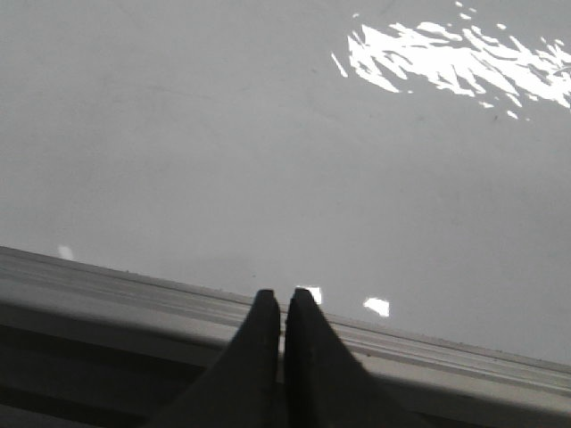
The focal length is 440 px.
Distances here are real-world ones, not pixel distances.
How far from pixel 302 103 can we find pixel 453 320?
10.1 centimetres

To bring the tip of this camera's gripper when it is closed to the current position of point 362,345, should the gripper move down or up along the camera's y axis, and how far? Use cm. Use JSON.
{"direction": "down", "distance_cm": 2.1}

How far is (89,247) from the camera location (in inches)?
6.62

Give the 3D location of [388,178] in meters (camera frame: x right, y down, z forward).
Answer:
(0.040, -0.007, 0.172)

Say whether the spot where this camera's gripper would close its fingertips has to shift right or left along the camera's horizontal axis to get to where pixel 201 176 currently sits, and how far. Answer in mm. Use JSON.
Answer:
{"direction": "left", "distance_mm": 33}

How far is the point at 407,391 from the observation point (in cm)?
15.1

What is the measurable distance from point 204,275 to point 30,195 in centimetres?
7.4

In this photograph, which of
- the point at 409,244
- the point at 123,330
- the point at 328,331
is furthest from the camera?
the point at 409,244

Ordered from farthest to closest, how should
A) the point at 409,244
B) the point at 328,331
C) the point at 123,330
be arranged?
the point at 409,244, the point at 123,330, the point at 328,331

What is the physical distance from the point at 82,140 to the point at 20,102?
0.029 metres

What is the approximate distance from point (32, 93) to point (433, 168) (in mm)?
160

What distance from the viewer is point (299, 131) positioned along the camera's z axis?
17.5 cm

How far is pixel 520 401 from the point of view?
0.513ft

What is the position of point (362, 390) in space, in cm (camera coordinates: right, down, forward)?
(1.2, 3.1, 7.1)

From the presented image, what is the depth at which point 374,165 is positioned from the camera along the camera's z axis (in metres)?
0.173

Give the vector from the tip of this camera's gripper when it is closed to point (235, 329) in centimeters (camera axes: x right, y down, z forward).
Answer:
(-1.7, 1.4, 3.8)

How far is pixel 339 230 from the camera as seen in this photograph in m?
0.169

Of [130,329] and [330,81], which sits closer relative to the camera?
[130,329]

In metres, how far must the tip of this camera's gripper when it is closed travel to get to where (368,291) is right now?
0.059

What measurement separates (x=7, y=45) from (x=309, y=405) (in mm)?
181

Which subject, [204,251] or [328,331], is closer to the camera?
[328,331]

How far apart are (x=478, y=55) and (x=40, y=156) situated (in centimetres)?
17.8

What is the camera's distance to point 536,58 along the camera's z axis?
17.9 centimetres

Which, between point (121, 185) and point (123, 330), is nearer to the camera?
point (123, 330)

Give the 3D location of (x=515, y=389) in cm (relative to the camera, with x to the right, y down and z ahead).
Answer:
(8.3, 7.0, 16.0)

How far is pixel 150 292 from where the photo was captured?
6.22 inches

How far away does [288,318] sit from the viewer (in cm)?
10.1
